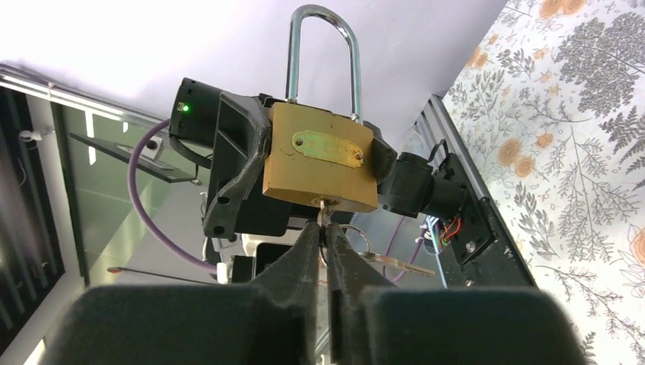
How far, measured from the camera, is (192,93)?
0.895ft

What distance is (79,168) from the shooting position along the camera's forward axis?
9.336ft

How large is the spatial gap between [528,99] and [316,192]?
16.97 inches

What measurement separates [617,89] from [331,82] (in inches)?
19.65

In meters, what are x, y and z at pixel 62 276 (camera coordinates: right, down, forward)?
(-2.906, 0.998, 3.594)

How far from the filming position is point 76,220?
10.690ft

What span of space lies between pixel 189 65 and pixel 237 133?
1.952ft

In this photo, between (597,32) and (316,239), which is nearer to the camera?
(316,239)

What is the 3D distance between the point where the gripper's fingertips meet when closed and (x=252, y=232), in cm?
11.2

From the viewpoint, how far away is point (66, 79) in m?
0.73

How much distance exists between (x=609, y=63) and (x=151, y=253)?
101.11 inches

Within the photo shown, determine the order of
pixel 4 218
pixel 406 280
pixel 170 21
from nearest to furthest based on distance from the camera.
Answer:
pixel 406 280, pixel 170 21, pixel 4 218

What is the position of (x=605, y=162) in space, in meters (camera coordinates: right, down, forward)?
(0.278, -0.024, 0.324)

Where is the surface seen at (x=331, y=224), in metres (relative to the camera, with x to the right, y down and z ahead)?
(0.002, 0.016, 0.135)

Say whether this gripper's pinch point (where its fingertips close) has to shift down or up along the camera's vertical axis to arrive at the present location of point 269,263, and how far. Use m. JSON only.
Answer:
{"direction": "down", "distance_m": 0.045}

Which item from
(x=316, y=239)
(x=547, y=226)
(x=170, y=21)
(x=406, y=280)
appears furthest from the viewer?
(x=170, y=21)

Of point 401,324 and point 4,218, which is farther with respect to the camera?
point 4,218

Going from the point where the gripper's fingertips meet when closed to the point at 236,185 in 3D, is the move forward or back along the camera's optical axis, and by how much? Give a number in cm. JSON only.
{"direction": "forward", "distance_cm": 3.9}

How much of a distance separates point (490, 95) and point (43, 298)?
4.52 metres

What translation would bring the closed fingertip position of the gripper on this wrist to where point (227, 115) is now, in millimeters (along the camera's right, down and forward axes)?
(-60, -62, 53)

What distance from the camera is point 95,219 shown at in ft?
10.61

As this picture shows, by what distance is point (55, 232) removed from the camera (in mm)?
3266

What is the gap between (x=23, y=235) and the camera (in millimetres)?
2893

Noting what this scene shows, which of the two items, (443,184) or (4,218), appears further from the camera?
(4,218)

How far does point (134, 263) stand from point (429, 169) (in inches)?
93.50

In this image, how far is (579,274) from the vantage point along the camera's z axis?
1.032 ft

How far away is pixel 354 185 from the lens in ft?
0.51
